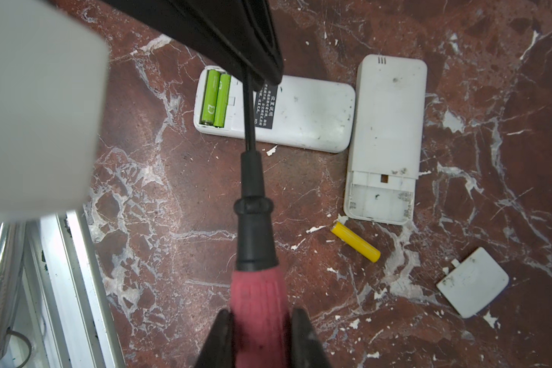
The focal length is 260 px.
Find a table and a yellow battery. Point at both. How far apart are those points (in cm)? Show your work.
Table: pixel (516, 60), depth ≈ 22.4 cm
Yellow battery: pixel (356, 242), depth ≈ 21.6 cm
Gap across the image ≈ 20.4 cm
Depth gap = 22.4 - 21.6 = 0.8 cm
Total distance = sqrt(gap across the image^2 + depth gap^2) = sqrt(20.4^2 + 0.8^2) = 20.4 cm
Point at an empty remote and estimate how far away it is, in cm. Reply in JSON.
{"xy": [387, 120], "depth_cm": 21.0}
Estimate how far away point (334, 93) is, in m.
0.21
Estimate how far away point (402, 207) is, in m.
0.21
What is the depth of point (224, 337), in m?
0.08
